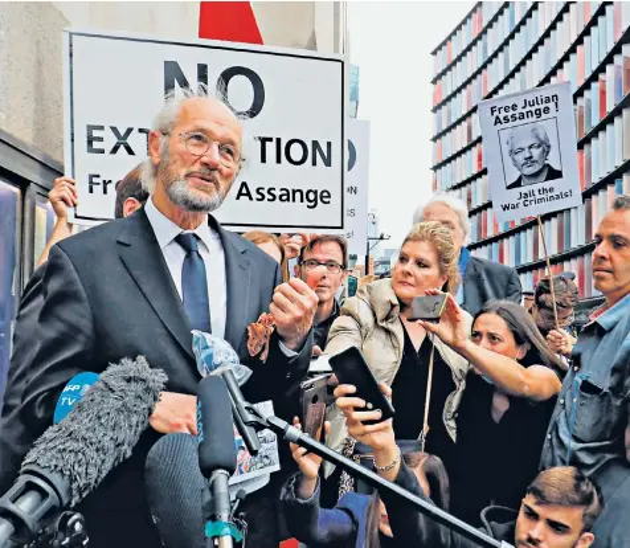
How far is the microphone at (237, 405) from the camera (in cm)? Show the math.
Opposite edges: (221, 367), (258, 452)
Physical size parallel to the image plane ≈ 13.2 cm
Apparent size = √((258 − 221)² + (452 − 367)²) = 93 px
Focal length ≈ 950 px
Distance = focal length × physical size / apparent size = 950 × 13.2 / 93 = 134.8 cm
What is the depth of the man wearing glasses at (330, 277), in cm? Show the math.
Opposite edges: (322, 234), (322, 350)
Physical size parallel to the image plane ≈ 34.8 cm
Apparent size = 350 − 234 = 116 px
Distance = focal length × physical size / apparent size = 950 × 34.8 / 116 = 285.0 cm
